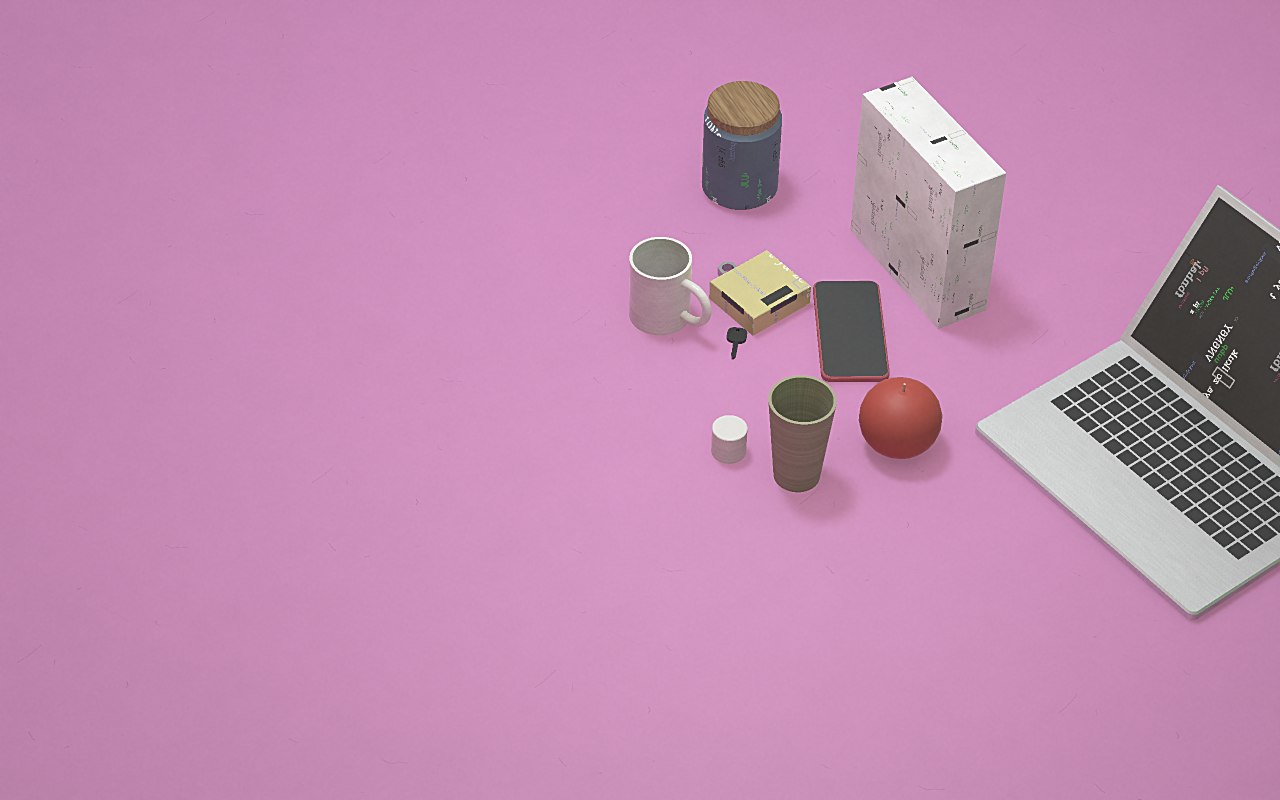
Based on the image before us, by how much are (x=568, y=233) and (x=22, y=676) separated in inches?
30.99

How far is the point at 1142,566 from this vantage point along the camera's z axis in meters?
2.491

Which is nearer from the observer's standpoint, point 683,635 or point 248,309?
point 683,635

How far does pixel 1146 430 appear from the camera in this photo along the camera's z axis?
261.5 cm

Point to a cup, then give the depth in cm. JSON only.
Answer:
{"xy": [800, 430], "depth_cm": 249.3}

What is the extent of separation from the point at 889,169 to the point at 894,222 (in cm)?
6.2

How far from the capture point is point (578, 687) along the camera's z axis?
2.399 m

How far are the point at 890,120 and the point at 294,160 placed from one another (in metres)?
0.690

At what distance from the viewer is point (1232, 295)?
2.623 m

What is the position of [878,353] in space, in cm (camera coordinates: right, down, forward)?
(24.8, -4.8, 269.5)

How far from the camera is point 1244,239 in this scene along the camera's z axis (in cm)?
261.7

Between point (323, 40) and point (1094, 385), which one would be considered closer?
point (1094, 385)

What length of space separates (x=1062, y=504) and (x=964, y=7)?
2.652 feet

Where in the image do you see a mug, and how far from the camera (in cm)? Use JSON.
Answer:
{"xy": [663, 287], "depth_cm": 267.3}

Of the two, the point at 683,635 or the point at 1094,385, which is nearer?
the point at 683,635

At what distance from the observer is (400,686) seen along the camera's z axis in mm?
2398

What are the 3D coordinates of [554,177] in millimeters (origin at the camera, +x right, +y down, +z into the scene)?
(-95, -248, 2896)

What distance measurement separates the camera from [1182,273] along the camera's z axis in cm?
266.1

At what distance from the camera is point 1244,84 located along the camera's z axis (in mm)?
3021
